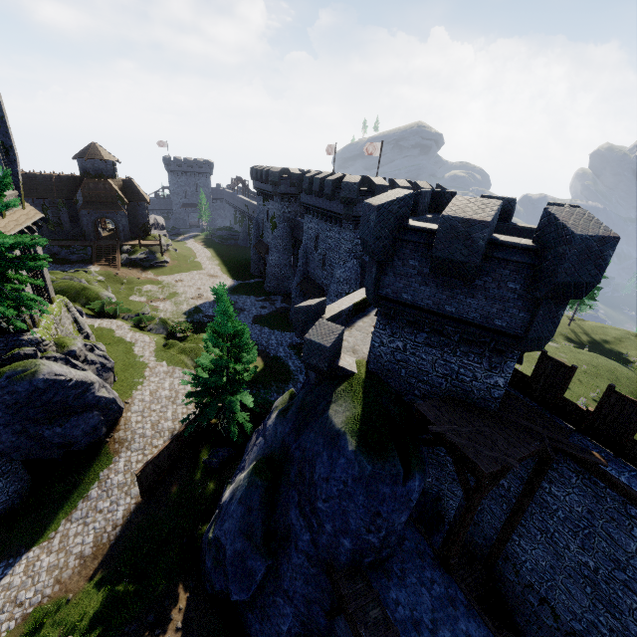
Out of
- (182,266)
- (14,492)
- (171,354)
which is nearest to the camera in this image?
(14,492)

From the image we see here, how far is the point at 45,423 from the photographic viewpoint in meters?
16.2

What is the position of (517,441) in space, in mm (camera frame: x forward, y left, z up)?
(10047, -6264, -3877)

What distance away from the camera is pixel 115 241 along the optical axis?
5128 centimetres

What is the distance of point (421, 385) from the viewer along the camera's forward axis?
12.4m

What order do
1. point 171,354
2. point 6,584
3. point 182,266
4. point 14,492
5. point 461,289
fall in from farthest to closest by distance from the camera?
point 182,266, point 171,354, point 14,492, point 6,584, point 461,289

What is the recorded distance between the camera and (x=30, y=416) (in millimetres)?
15547

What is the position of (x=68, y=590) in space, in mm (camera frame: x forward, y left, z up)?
(14297, 11236, -12219)

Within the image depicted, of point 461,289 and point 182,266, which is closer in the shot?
point 461,289

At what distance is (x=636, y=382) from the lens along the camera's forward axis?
37.3m

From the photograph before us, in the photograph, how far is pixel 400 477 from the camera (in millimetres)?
10617

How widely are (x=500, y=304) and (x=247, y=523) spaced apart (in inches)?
522

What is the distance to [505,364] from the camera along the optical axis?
1045 cm

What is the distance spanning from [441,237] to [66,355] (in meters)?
22.1

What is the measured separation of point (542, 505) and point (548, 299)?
7754mm

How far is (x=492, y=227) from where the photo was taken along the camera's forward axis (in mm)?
9008

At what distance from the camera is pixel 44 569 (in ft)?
48.7

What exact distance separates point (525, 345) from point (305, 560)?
35.8 ft

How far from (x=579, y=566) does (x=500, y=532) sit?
2.80 meters

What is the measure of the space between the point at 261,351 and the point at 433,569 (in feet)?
81.7

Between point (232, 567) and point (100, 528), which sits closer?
point (232, 567)

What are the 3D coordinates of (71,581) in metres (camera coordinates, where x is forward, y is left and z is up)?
(14.55, 11.30, -12.02)

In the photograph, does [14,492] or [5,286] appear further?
[14,492]
